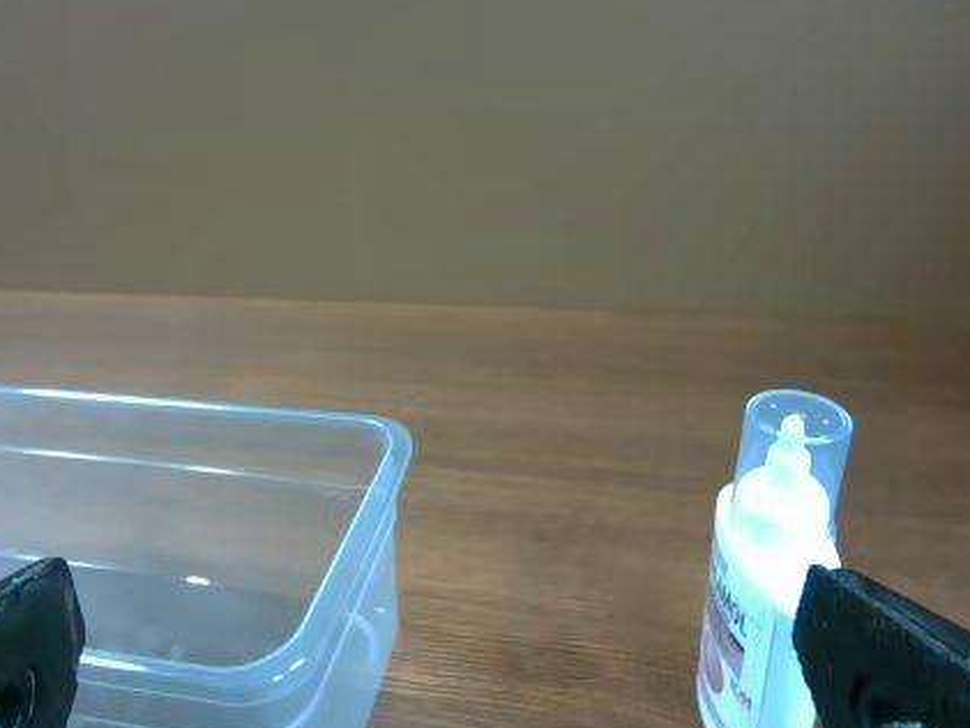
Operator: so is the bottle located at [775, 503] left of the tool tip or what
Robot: No
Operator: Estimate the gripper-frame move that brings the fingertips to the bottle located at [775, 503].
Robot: Right 0.095 metres, down 0.071 metres, forward 0.111 metres
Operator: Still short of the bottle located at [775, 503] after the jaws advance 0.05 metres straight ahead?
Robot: Yes
